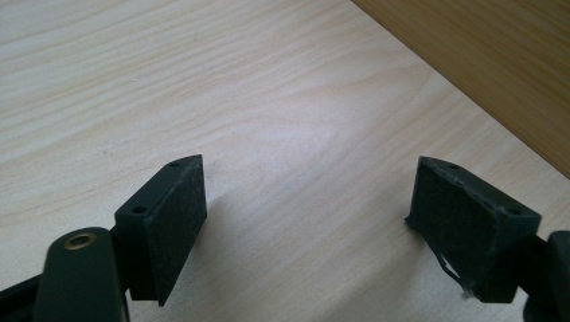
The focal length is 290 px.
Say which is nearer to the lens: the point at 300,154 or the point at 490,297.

point at 490,297

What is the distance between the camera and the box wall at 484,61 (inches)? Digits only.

4.5

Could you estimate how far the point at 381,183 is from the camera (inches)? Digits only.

4.3

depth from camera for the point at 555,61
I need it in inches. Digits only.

3.7

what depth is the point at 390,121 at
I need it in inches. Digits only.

4.8

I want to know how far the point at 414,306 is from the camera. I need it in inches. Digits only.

3.5

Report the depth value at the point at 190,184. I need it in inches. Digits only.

3.2

